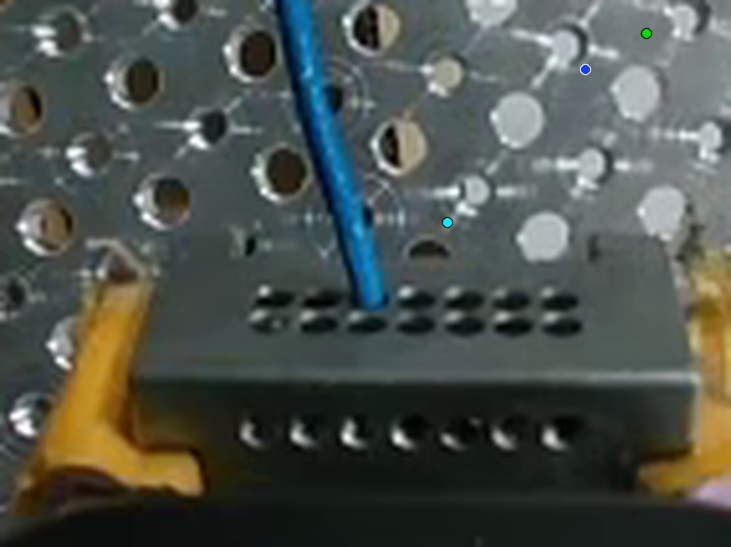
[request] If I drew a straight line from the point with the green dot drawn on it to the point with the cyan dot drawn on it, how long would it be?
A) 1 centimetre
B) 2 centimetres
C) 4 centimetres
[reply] C
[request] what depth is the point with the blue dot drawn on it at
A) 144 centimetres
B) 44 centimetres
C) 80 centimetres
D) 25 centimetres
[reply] D
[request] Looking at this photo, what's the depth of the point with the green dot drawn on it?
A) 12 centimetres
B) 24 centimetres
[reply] B
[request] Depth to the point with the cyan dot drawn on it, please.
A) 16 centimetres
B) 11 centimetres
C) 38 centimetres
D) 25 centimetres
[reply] D
